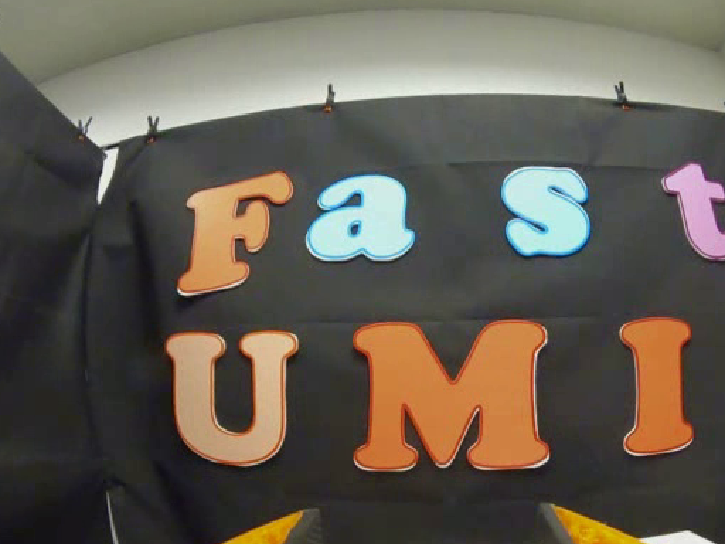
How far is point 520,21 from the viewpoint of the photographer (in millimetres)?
1987

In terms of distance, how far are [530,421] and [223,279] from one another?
71.6 cm

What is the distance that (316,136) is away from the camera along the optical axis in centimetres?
114.1

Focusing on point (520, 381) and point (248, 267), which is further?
point (248, 267)

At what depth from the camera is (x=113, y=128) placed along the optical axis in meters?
2.10

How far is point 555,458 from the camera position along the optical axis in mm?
706

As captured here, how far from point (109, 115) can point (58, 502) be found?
2.26 meters

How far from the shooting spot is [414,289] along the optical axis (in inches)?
34.77

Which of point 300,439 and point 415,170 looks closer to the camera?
point 300,439

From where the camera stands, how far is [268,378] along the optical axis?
34.00 inches

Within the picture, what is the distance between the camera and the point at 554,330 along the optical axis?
791 mm

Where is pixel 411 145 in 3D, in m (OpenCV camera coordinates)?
(0.113, -0.356, 1.073)

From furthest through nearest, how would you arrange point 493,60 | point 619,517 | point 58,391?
point 493,60 > point 58,391 > point 619,517

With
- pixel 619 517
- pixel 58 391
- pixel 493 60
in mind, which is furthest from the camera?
pixel 493 60

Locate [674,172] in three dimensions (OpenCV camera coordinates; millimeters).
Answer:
(727, -296, 872)

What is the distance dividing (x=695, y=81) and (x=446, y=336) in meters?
2.25

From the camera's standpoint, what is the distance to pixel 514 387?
77.1 cm

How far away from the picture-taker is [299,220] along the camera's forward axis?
1003mm

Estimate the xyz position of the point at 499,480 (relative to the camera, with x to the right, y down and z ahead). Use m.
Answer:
(0.244, 0.432, 0.718)

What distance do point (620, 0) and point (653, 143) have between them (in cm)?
158.7

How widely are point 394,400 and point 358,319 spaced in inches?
7.49

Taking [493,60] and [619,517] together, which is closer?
[619,517]

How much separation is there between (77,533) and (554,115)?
164.0 cm
